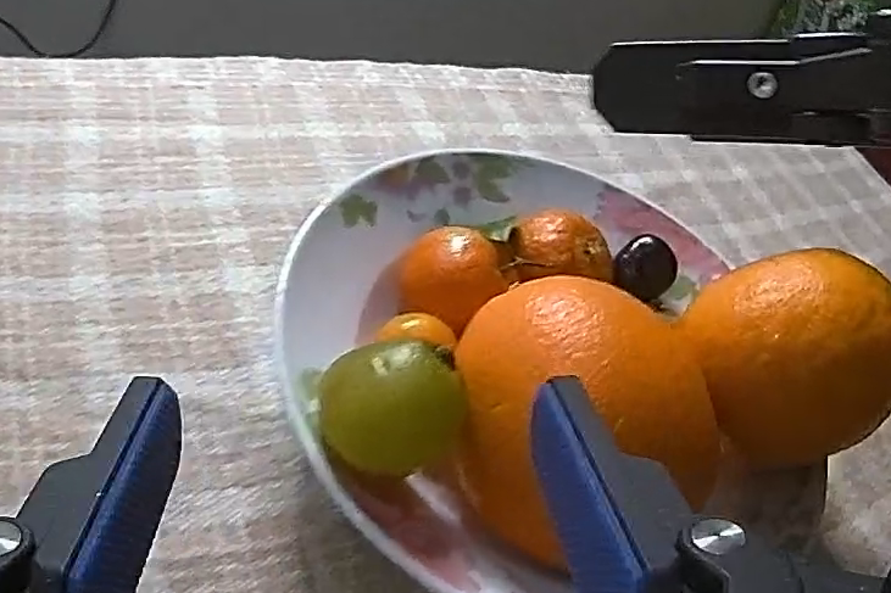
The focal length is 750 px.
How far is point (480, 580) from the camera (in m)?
0.151
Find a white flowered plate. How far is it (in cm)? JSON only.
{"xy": [340, 287], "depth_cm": 21.5}
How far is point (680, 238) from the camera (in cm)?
26.4
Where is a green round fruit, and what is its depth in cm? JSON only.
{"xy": [386, 402], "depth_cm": 15.6}
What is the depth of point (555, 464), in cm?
10.5
